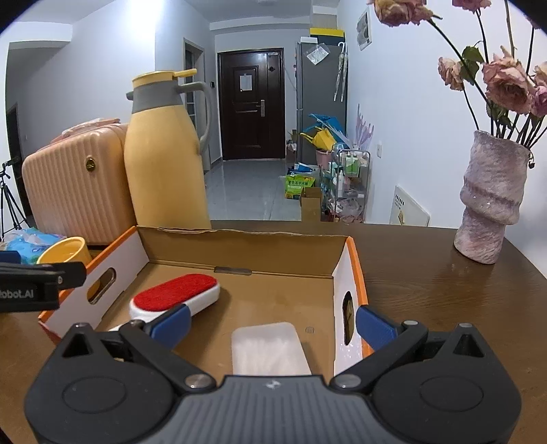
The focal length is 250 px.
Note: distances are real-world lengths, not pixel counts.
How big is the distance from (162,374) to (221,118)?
4.781 m

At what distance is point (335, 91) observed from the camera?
2.363 metres

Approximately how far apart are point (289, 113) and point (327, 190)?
2.510m

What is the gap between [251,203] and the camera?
2.759m

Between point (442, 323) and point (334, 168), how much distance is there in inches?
76.10

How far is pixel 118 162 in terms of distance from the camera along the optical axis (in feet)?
1.190

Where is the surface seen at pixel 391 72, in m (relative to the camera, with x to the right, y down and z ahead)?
(0.709, -1.059, 1.150)

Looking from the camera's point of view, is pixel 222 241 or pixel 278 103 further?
pixel 278 103

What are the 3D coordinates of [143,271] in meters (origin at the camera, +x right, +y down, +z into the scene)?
(-0.211, 0.040, 0.372)

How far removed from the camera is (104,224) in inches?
15.79

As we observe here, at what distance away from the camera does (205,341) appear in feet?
0.867

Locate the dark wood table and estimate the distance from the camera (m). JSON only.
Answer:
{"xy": [427, 290], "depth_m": 0.325}

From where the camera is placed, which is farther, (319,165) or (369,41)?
(319,165)

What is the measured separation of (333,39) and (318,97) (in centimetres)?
77.9

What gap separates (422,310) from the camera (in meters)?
0.293

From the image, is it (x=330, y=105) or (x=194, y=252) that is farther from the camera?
(x=330, y=105)

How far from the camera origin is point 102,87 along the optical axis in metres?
1.955

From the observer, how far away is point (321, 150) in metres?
2.432
